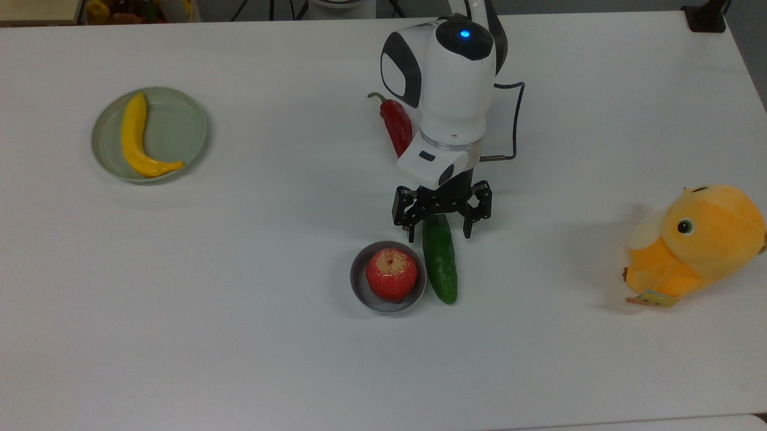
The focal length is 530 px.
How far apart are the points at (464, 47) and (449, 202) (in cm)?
25.8
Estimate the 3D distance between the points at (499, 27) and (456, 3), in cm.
7.3
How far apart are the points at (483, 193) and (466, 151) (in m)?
0.12
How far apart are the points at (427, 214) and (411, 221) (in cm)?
3.0
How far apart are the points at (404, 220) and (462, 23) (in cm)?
30.9
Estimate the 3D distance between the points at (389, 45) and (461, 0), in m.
0.13
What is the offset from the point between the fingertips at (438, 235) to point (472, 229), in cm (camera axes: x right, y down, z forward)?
5.4, -1.0, -1.1
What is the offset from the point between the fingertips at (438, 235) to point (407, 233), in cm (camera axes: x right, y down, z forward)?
-5.2, -0.5, -2.4
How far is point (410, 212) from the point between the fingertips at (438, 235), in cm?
6.9
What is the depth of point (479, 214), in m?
0.83
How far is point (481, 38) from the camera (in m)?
0.62
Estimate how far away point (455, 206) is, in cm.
79.7
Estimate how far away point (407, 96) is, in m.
0.69
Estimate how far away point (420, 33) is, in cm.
66.6
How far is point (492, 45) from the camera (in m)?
0.62
